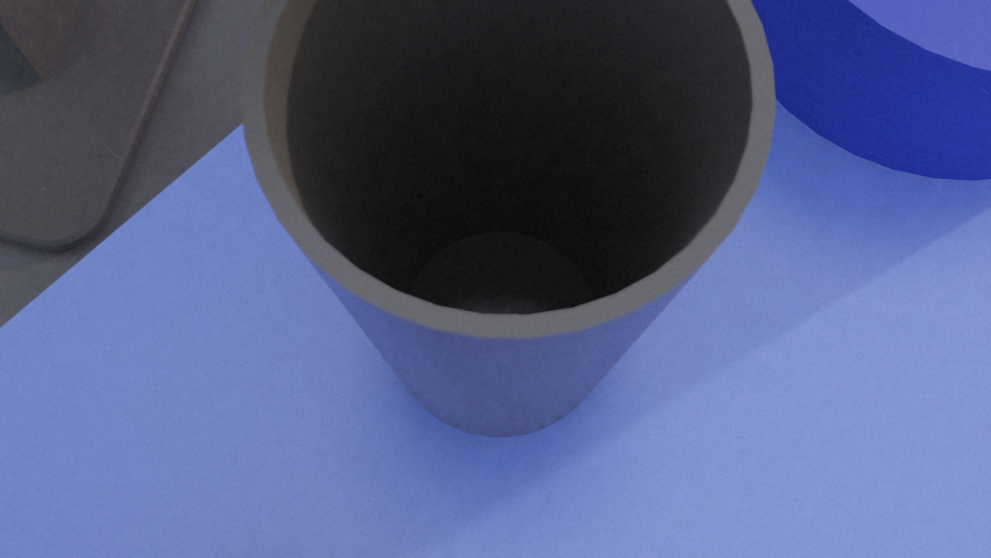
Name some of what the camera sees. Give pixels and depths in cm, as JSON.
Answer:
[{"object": "cup", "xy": [506, 177], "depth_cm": 24.0}]

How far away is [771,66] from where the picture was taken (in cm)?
15.4

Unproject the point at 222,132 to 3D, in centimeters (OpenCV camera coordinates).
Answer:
(-13.9, -7.4, 59.8)

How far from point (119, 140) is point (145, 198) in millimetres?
31

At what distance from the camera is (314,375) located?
0.256 m

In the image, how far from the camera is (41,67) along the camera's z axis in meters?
0.589

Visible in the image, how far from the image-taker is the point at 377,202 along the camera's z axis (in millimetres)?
218

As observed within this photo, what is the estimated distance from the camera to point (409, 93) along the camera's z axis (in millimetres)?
202

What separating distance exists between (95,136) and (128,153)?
0.73 inches

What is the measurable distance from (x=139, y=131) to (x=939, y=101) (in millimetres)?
444

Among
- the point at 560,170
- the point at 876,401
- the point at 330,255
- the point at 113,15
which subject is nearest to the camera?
the point at 330,255

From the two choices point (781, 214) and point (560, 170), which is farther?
point (781, 214)

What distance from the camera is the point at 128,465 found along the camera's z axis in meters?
0.249

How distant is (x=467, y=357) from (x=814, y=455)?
121 millimetres

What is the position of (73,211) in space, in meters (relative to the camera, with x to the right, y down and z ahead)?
(-0.206, -0.033, 0.572)

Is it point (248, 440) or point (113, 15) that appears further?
point (113, 15)

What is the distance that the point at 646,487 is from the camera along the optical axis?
0.248m

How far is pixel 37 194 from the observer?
575 millimetres
